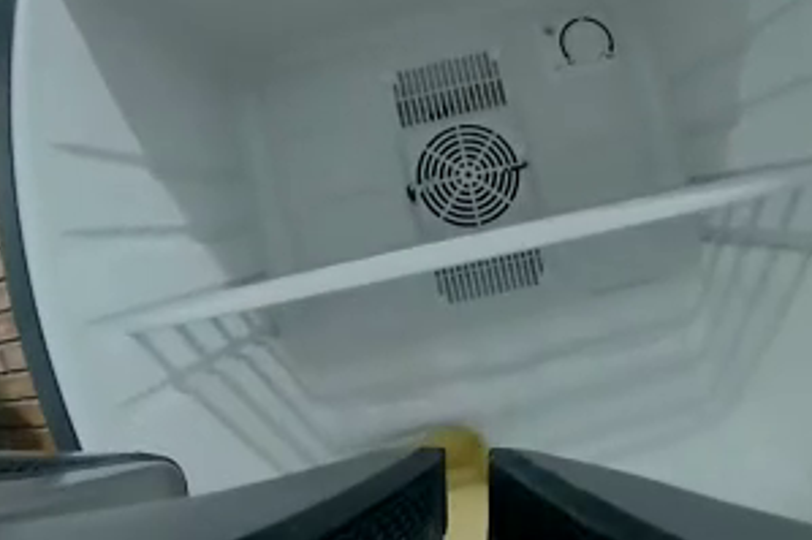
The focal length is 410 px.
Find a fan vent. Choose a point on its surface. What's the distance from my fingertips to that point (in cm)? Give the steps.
Where the fingertips would meet: at (434, 444), depth ≈ 10.7 cm
Fan vent: at (471, 169), depth ≈ 32.2 cm
Forward = object depth − fingertip depth = 32.2 − 10.7 = 21.5 cm
Right of the fingertips ≈ 1.6 cm
Down from the fingertips ≈ -11.8 cm
Total distance = √(forward² + right² + down²) = √(21.5² + 1.6² + (-11.8)²) = 24.6 cm
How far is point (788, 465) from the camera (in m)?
0.225
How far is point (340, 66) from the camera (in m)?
0.325
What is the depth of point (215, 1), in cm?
21.3
